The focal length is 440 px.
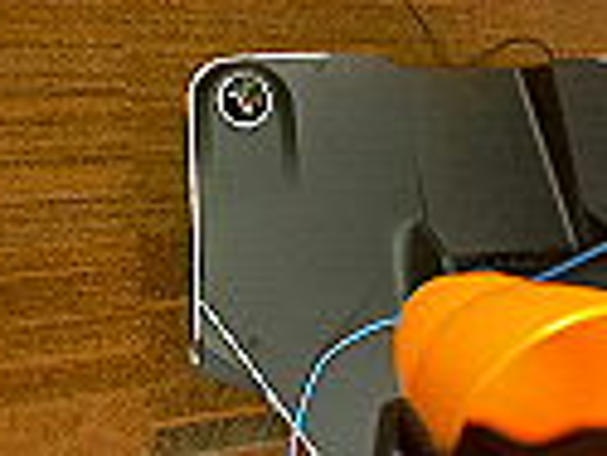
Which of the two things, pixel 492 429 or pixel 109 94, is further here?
pixel 109 94

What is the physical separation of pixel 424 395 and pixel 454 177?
41.5 centimetres

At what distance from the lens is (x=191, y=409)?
0.622 metres

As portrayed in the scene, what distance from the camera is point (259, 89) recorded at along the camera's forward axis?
439 millimetres

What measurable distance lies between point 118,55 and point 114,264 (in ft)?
0.906

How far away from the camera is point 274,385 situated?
0.394m

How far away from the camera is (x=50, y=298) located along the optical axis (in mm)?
606

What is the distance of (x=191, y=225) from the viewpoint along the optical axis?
423 millimetres

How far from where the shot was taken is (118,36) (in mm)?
607

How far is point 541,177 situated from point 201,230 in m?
0.395

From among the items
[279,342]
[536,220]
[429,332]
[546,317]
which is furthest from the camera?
[536,220]

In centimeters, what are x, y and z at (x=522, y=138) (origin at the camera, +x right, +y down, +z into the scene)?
(26.7, -11.0, 52.0)

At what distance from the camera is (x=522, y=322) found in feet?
0.347

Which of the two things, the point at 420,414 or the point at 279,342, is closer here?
the point at 420,414

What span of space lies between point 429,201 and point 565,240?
167 millimetres

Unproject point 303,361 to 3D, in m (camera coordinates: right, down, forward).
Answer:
(0.000, 0.121, 0.401)

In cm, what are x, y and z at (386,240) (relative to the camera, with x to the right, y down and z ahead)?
(8.3, 1.2, 43.4)

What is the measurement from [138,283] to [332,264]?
0.294 meters

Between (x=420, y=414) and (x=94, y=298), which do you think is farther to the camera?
(x=94, y=298)

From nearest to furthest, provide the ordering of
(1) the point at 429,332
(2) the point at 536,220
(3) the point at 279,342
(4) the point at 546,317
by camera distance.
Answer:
(4) the point at 546,317, (1) the point at 429,332, (3) the point at 279,342, (2) the point at 536,220

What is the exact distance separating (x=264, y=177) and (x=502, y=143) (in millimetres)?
293

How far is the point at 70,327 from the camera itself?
1.999ft

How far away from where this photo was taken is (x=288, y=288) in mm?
416
